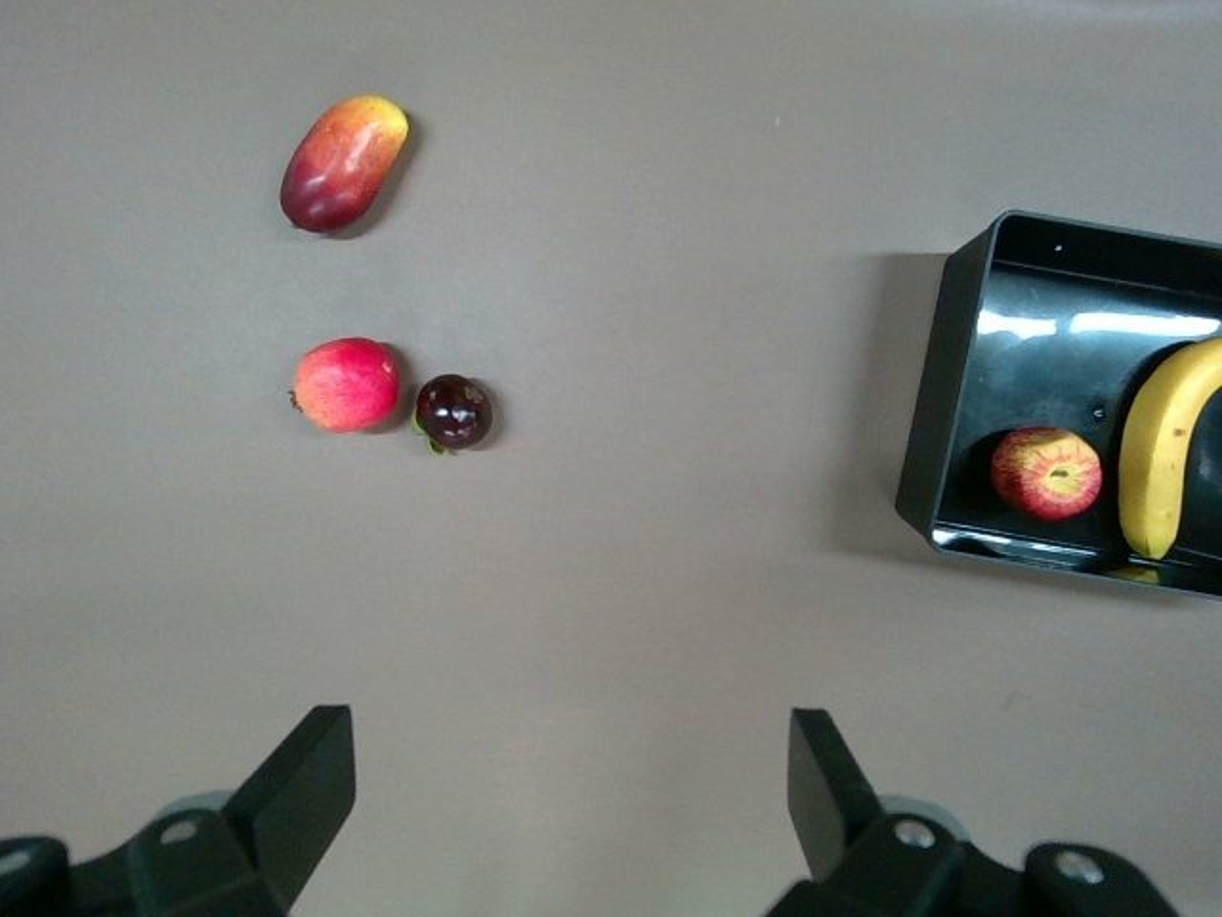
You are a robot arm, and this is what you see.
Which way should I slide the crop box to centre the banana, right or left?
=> Right.
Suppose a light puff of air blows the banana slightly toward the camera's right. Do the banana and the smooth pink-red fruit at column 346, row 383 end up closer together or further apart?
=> Further apart.
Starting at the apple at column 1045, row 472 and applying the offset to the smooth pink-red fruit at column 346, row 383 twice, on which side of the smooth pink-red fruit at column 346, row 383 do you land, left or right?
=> Left.
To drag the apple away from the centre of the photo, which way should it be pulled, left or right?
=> Right.
